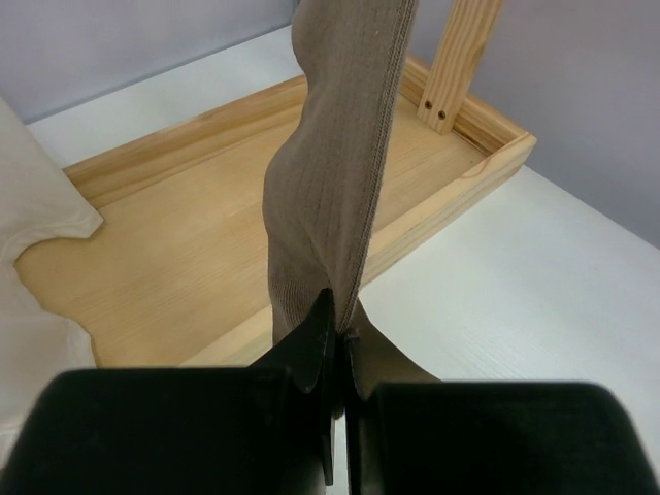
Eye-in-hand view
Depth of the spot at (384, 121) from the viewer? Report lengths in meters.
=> 0.087
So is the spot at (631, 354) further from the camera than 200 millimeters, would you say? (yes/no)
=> Yes
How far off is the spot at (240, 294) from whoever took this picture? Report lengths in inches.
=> 13.8
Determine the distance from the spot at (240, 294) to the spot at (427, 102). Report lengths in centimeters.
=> 32.8
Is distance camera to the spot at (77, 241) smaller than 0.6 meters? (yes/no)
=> Yes
